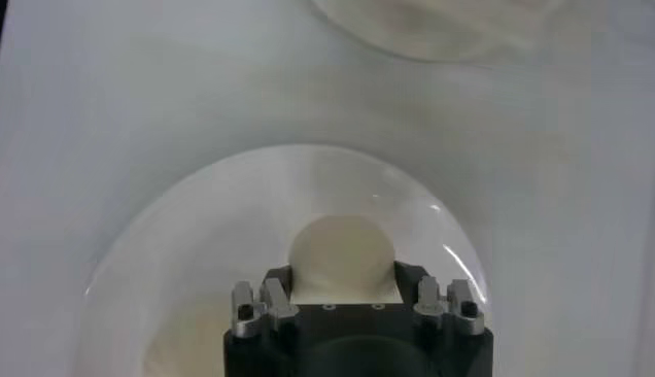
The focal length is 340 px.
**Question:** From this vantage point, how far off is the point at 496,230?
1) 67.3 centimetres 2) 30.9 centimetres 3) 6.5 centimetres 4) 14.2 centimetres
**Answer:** 2

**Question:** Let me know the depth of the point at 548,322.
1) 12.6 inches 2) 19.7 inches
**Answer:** 1

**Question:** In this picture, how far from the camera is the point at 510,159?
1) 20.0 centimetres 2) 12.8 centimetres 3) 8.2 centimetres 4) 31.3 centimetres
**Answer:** 4

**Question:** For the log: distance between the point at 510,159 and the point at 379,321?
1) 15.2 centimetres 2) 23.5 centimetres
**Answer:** 2

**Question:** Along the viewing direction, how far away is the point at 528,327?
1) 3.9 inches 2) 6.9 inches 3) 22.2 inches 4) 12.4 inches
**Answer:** 4

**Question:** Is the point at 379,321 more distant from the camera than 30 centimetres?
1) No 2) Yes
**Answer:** 1

